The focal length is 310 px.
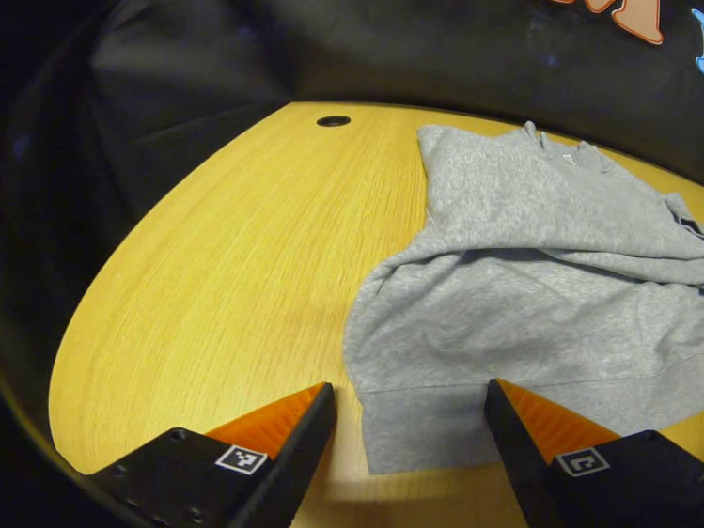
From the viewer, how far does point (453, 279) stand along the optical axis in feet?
0.606

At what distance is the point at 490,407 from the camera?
118 millimetres

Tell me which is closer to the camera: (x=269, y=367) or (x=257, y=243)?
(x=269, y=367)

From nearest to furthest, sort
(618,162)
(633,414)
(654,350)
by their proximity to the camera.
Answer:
(633,414)
(654,350)
(618,162)

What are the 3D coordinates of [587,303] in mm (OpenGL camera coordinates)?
(163, -33, -162)

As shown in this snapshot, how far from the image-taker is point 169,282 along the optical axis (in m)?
0.208

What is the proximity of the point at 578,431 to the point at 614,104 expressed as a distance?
0.593 meters

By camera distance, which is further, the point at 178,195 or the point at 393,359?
the point at 178,195

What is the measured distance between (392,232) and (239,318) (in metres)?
0.134

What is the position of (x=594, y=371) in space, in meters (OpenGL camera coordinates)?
(0.139, -0.075, -0.124)

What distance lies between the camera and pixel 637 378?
0.366 feet

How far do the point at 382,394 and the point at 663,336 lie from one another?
210 mm

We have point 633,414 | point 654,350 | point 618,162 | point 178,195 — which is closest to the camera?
point 633,414

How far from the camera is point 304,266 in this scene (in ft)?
0.694

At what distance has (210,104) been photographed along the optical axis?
1.481 ft

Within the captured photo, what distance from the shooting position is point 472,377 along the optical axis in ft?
0.453

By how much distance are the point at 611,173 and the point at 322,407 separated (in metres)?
0.451

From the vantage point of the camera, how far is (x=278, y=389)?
0.150 m

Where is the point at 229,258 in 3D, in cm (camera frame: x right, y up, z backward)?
(-9.6, 0.5, -22.2)

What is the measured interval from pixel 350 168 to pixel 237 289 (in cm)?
18.9

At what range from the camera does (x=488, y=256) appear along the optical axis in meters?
0.195

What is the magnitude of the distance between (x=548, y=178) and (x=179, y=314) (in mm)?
320

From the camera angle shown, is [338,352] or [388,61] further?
[388,61]
